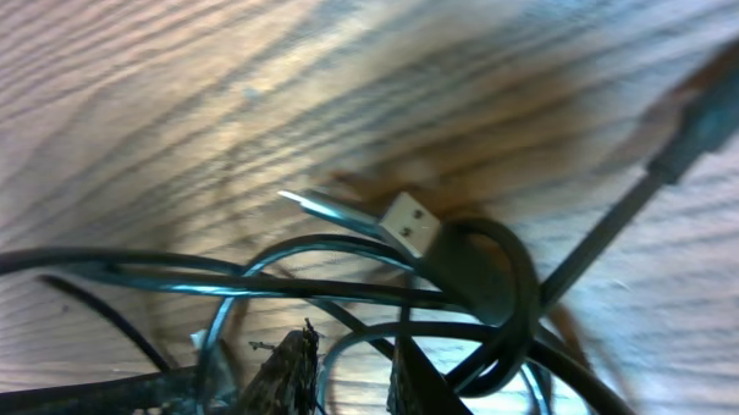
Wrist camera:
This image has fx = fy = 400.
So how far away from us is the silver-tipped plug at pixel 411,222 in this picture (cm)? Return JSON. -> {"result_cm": 11}
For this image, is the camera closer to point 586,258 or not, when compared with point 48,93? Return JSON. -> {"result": true}
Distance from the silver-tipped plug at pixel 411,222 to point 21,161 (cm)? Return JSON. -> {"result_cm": 17}
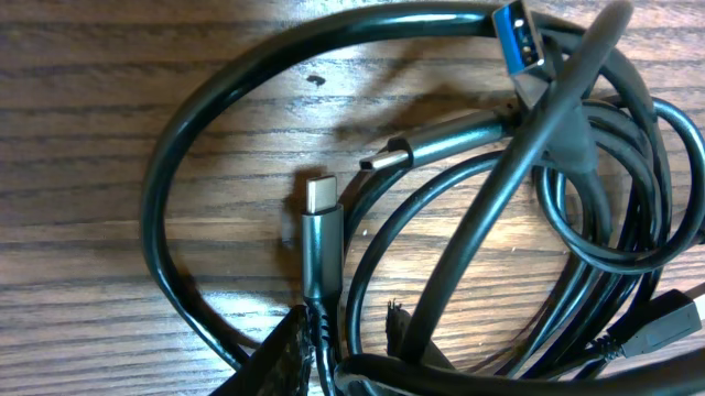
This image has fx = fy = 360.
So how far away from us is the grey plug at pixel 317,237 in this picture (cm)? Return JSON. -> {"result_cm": 8}
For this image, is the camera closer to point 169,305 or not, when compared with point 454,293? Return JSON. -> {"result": true}
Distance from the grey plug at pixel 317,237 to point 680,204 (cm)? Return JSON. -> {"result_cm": 14}
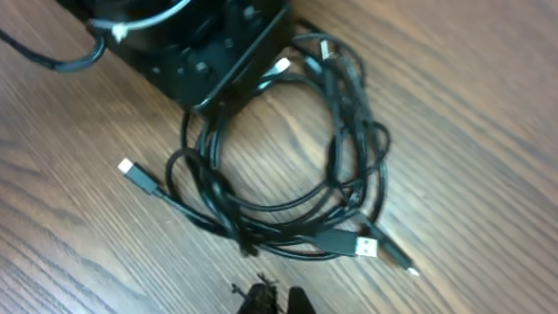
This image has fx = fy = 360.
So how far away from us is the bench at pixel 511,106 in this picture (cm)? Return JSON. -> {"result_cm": 27}
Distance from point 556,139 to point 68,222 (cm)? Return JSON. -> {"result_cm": 37}
